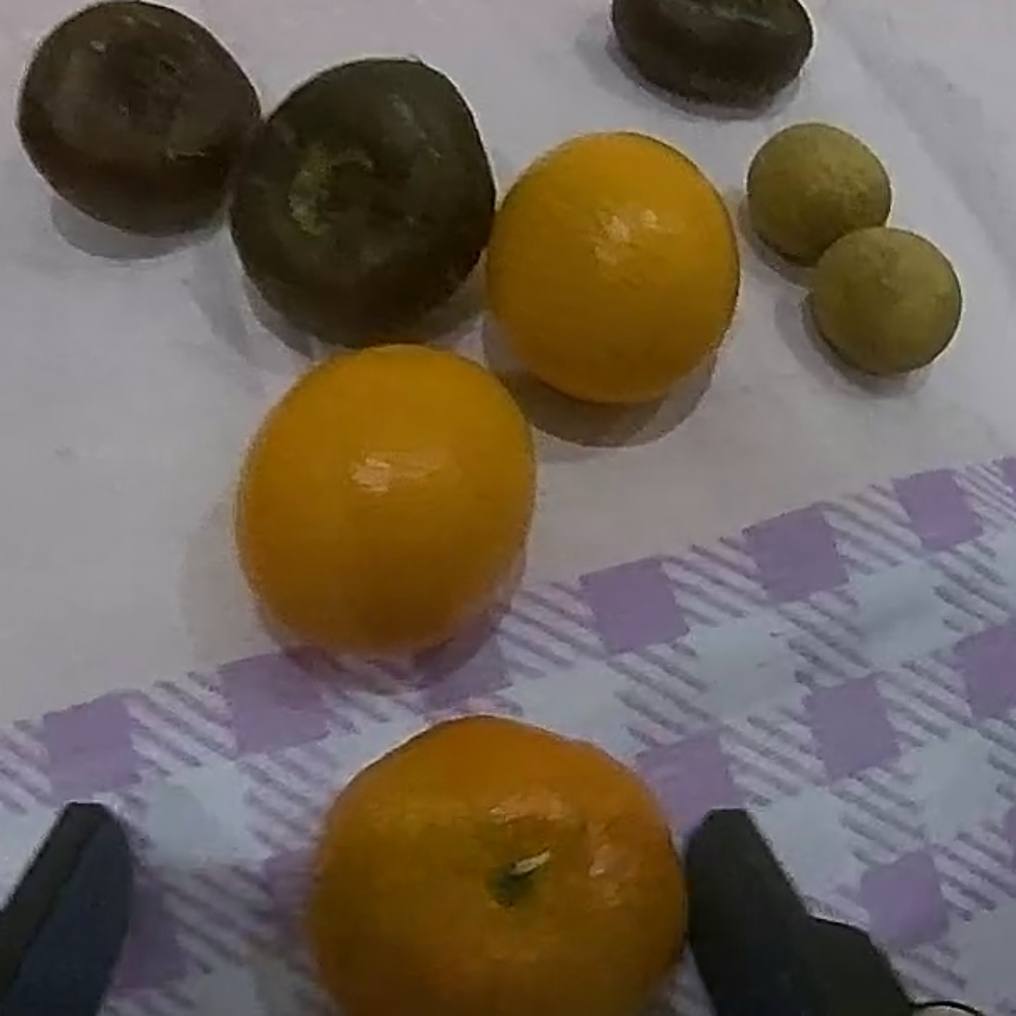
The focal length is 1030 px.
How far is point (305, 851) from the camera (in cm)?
12.7
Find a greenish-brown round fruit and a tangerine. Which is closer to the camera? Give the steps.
Greenish-brown round fruit: at (812, 186), depth ~ 14.8 cm
Tangerine: at (496, 911), depth ~ 9.5 cm
Depths: 9.5 < 14.8
Closer to the camera: tangerine
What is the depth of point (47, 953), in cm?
9.1
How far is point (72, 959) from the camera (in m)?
0.097
